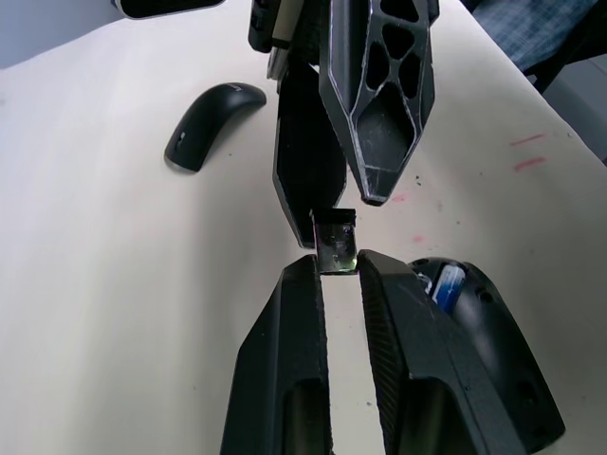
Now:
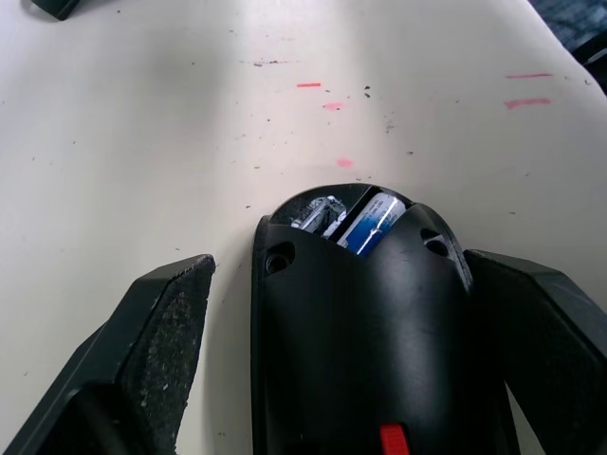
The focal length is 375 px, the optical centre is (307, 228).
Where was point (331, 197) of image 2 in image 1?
[420, 274]
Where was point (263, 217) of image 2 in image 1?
hidden
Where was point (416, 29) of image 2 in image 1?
[439, 117]
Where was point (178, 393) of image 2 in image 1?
on the gripper
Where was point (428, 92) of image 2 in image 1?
[459, 171]
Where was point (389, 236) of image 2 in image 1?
[459, 293]
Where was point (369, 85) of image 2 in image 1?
[418, 175]
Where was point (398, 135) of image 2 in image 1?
[447, 210]
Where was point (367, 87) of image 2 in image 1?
[417, 177]
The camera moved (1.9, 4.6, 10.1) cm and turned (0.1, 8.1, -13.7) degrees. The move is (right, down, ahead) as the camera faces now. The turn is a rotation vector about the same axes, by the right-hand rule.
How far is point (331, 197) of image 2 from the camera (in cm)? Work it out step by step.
In image 1: (420, 274)
Lens distortion: small
Corrected for the turn = (420, 274) rotated by (-0.1, -8.1, 13.7) degrees = (351, 292)
Disparity in y = 292 - 197 = 95 px
Pixels from centre = 292 - 228 = 64 px
Depth = (focal length * move down - pixels from centre * move ahead) / disparity = (375 * 4.6 - 64 * 10.1) / 95 = (1725 - 646.4) / 95 = 1078.6 / 95 = 11.4 cm
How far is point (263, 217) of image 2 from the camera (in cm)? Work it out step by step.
In image 1: hidden, so can't triangulate
Depth ~ 13.3 cm
